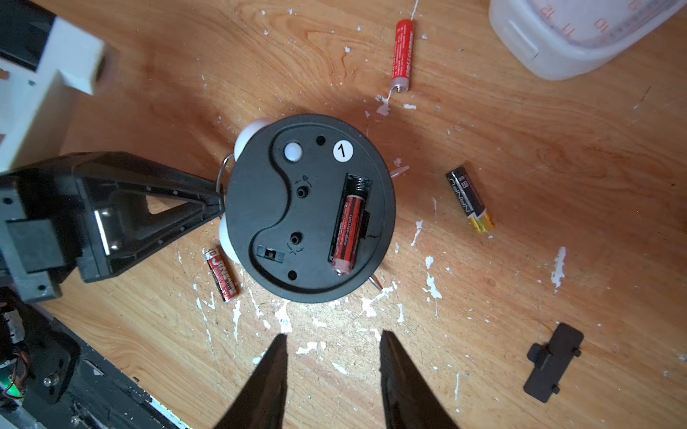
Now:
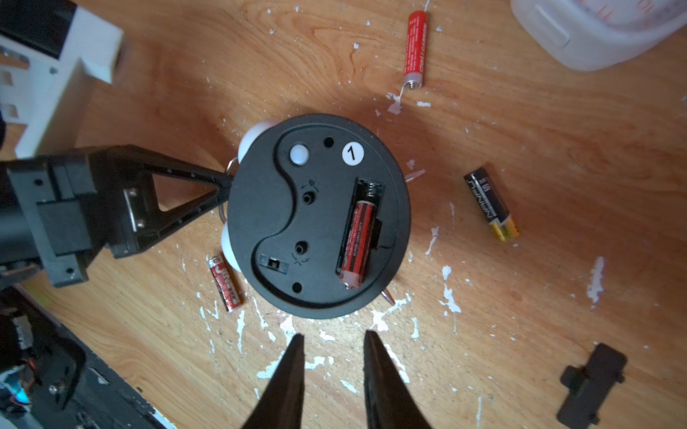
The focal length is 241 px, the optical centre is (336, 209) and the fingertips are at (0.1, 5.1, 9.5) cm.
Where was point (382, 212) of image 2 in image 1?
[370, 205]
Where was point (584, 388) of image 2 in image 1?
[547, 362]
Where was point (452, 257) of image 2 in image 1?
[434, 248]
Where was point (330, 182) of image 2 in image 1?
[322, 177]
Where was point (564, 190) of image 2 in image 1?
[533, 187]
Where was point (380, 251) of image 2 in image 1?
[368, 240]
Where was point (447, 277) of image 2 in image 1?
[430, 266]
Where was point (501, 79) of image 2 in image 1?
[479, 85]
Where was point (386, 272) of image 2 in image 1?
[373, 259]
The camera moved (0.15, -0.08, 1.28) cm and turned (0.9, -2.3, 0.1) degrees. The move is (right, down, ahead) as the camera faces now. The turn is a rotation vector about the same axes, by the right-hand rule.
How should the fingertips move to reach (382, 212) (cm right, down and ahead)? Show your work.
Same point in image 1: (370, 205)
Lens distortion: small
Corrected for the turn = (370, 205) rotated by (-0.9, 2.3, -0.1) degrees = (380, 209)
Disparity in y = 209 - 212 = -3 px, too small to triangulate
Depth ≈ 14.0 cm
Right of the camera = (x - centre x) · depth / focal length = (382 - 336) · 14.0 / 241 = 2.7 cm
Down from the camera = (y - centre y) · depth / focal length = (212 - 209) · 14.0 / 241 = 0.2 cm
From the fingertips = (right, down, depth) - fingertips = (2.7, 0.2, 14.0) - (0.1, 5.1, 9.5) = (2.6, -4.9, 4.5) cm
Between the fingers? no
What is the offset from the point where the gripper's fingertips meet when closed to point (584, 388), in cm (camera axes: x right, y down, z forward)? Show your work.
Same point in image 1: (547, 362)
Lens distortion: small
Corrected for the turn = (547, 362) rotated by (-0.9, 2.3, -0.1) degrees = (567, 373)
Disparity in x = 567 - 584 = -17 px
Pixels from centre = 567 - 336 = 231 px
Depth = (focal length · move right - pixels from centre · move ahead) / disparity = (241 · 0.15 - 231 · 1.28) / (-17) = (36.15 - 295.68) / (-17) = -259.53 / (-17) = 15.3 cm
Right of the camera ≈ 15.8 cm
Down from the camera ≈ 10.7 cm
From the fingertips = (right, down, depth) - fingertips = (15.8, 10.7, 15.3) - (0.1, 5.1, 9.5) = (15.7, 5.6, 5.8) cm
Between the fingers? no
